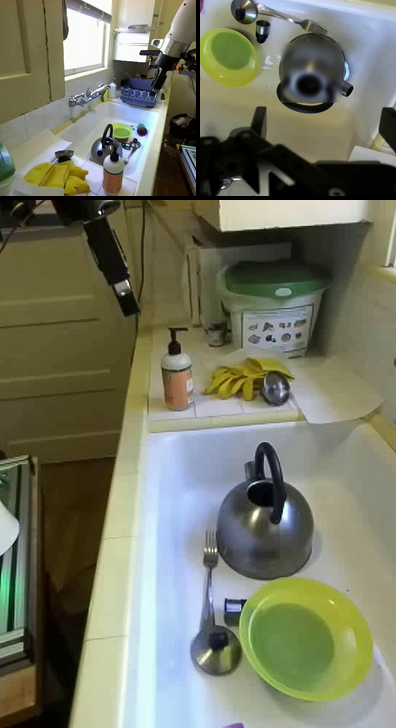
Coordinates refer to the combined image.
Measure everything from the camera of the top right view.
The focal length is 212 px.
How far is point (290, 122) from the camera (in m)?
0.75
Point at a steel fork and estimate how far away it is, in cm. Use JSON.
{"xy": [281, 15], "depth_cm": 55.4}
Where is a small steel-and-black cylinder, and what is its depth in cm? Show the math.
Pixel: (263, 30)
Edge pixels: (261, 43), (263, 20)
Size in the image = √((263 − 261)² + (43 − 20)²) = 23 px
Actual size ≈ 6.3 cm
Distance from the camera = focal length × actual size / size in the image = 212 × 6.3 / 23 = 58.1 cm
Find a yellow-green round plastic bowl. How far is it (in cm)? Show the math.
Pixel: (207, 60)
Edge pixels: (200, 38), (256, 76)
Size in the image = √((256 − 200)² + (76 − 38)²) = 68 px
Actual size ≈ 18.8 cm
Distance from the camera = focal length × actual size / size in the image = 212 × 18.8 / 68 = 58.6 cm
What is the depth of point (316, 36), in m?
0.57
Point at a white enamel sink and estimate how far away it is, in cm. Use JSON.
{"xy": [385, 55], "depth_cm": 51.8}
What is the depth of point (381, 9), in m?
0.40
